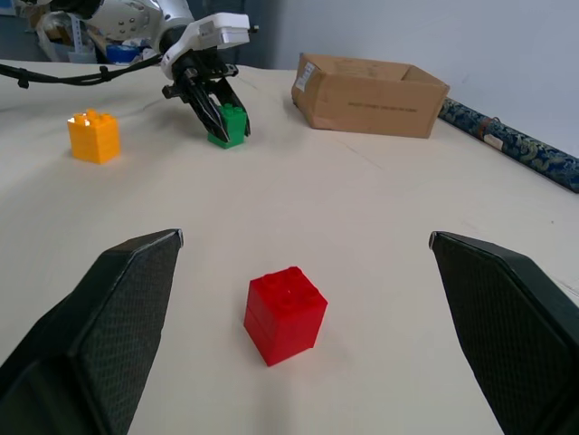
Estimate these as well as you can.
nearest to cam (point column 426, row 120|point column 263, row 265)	Point column 263, row 265.
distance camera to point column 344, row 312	0.226 m.
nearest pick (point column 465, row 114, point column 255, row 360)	Point column 255, row 360.
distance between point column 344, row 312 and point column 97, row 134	0.264 m.
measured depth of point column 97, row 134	0.320 m.
